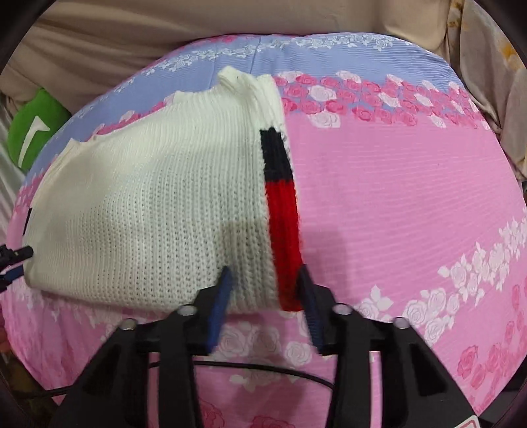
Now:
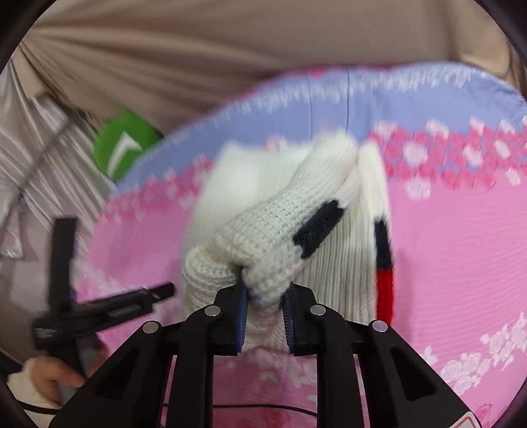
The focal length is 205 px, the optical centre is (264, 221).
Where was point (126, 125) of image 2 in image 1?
[39, 108]
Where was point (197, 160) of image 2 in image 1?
[97, 130]
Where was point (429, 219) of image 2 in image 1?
[341, 146]
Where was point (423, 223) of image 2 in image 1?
[334, 149]
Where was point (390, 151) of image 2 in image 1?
[293, 91]
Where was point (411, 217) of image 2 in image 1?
[319, 144]
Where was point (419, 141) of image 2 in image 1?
[327, 84]
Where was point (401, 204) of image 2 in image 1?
[306, 133]
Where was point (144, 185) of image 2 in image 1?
[49, 168]
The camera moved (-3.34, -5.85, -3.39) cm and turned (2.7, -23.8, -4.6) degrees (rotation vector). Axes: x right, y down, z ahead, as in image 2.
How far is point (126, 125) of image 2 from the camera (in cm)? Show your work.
In image 1: (39, 108)
Lens distortion: too large to triangulate
Depth ≈ 59.9 cm
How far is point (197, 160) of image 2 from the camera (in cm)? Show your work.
In image 1: (97, 130)
Lens distortion: too large to triangulate
Depth ≈ 45.3 cm
